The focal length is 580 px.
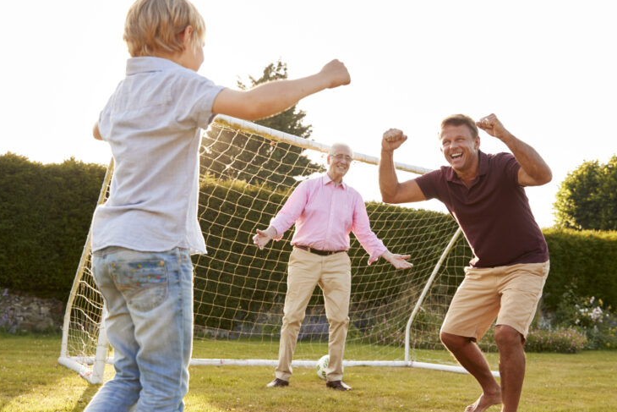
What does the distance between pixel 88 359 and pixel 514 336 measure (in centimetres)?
364

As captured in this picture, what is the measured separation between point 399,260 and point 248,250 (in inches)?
183

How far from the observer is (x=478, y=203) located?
133 inches

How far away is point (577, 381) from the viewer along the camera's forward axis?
218 inches

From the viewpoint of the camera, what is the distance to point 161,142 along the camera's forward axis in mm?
1659

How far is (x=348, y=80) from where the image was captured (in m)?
1.77

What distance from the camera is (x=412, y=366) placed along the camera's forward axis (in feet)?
20.8

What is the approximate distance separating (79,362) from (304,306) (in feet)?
6.72

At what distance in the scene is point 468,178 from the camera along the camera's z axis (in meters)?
3.43

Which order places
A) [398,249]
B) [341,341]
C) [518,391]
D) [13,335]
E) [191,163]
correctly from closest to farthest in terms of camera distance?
[191,163]
[518,391]
[341,341]
[13,335]
[398,249]

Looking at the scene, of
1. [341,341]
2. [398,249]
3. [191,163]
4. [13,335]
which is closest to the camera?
[191,163]

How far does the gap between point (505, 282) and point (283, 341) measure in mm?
1975

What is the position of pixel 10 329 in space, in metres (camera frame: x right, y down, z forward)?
(-4.08, 1.69, 8.07)

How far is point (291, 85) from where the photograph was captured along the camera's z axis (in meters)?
1.63

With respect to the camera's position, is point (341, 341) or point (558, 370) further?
point (558, 370)

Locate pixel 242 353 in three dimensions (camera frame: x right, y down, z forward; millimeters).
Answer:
(-793, 1763, 6953)

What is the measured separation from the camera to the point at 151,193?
1.66 m

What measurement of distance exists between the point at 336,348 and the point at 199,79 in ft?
11.3

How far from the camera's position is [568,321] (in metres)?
11.1

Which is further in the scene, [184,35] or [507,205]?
[507,205]

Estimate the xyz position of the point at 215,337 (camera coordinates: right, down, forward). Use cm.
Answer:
(-134, 191, 847)

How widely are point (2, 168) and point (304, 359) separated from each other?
16.6 ft

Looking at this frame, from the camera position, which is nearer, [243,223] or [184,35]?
[184,35]
